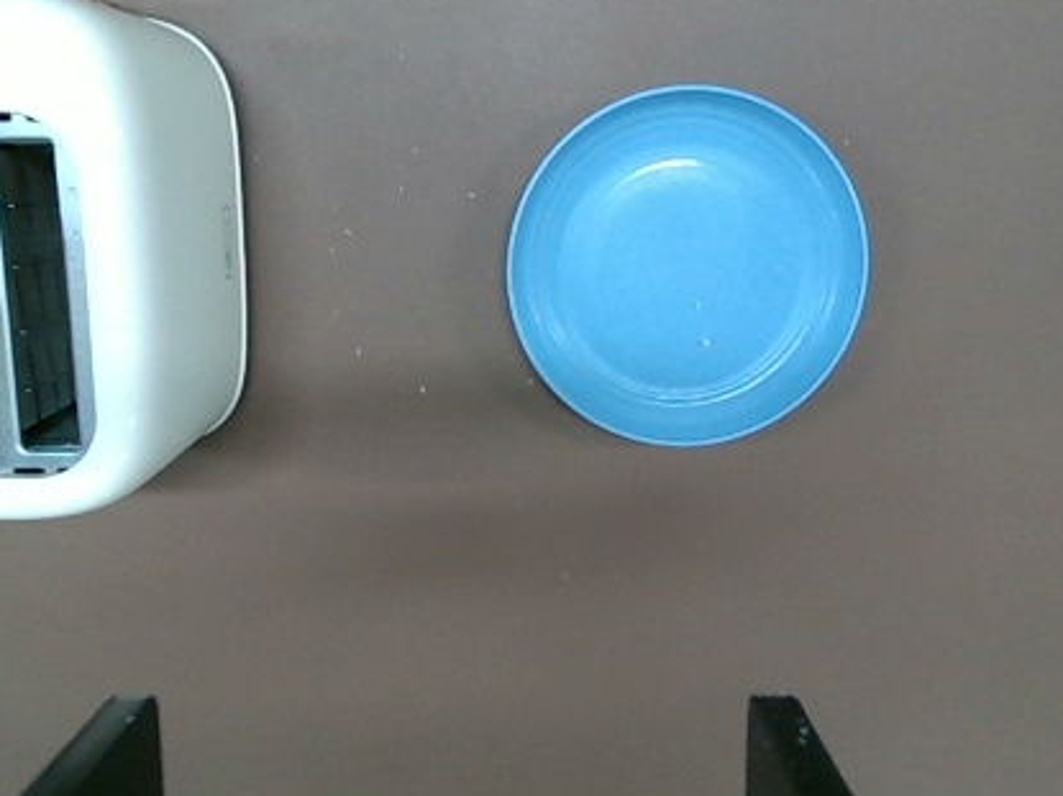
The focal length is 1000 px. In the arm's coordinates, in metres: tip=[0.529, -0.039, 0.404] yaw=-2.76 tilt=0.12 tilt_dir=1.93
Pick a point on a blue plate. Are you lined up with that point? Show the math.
Blue plate: at (692, 254)
Spot straight below the gripper: (503, 299)
Offset right in the picture: about 0.107 m
Offset up in the picture: about 0.024 m
Picture right, in the arm's axes = (cos(yaw), sin(yaw)) = (cos(-2.76), sin(-2.76)) = (-0.928, -0.372)
Picture up, in the arm's axes = (-sin(yaw), cos(yaw)) = (0.372, -0.928)
Move = offset right * picture right + offset up * picture up = 0.107 * (-0.928, -0.372) + 0.024 * (0.372, -0.928) = (-0.090, -0.062) m
Goal = tip + move = (0.529, -0.039) + (-0.090, -0.062) = (0.439, -0.101) m
Length of the move = sqrt((-0.090)^2 + (-0.062)^2) = 0.109 m
Lined up (within 0.02 m)? 0.109 >= 0.02, so no
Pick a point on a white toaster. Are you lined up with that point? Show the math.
White toaster: at (78, 119)
Spot straight below the gripper: (503, 299)
Offset right in the picture: about -0.164 m
Offset up in the picture: about 0.102 m
Picture right, in the arm's axes = (cos(yaw), sin(yaw)) = (cos(-2.76), sin(-2.76)) = (-0.928, -0.372)
Picture up, in the arm's axes = (-sin(yaw), cos(yaw)) = (0.372, -0.928)
Move = offset right * picture right + offset up * picture up = -0.164 * (-0.928, -0.372) + 0.102 * (0.372, -0.928) = (0.190, -0.034) m
Goal = tip + move = (0.529, -0.039) + (0.190, -0.034) = (0.719, -0.073) m
Length of the move = sqrt(0.190^2 + (-0.034)^2) = 0.193 m
Lined up (within 0.02 m)? 0.193 >= 0.02, so no
